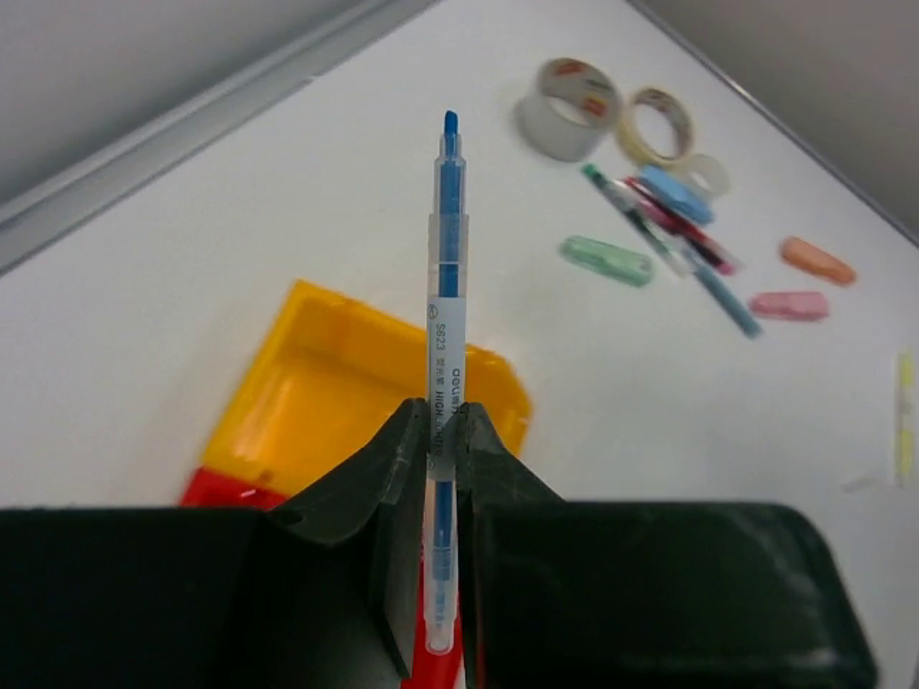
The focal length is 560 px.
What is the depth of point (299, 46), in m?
0.508
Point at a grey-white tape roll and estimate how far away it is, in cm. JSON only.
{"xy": [576, 82], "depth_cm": 53.8}
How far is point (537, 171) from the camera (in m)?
0.513
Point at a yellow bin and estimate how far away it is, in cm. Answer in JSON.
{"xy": [336, 365], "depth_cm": 39.7}
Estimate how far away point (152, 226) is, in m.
0.398
